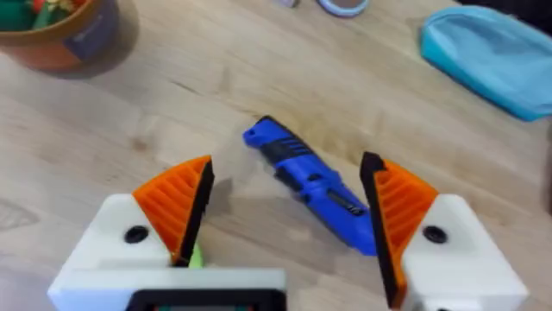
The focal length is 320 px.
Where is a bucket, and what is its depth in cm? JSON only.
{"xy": [56, 47], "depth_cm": 28.2}
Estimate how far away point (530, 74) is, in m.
0.412
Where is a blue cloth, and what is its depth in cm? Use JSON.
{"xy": [486, 47], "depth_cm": 41.3}
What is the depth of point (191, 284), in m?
0.095
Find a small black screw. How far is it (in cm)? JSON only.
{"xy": [136, 233], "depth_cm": 12.0}
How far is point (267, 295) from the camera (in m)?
0.091
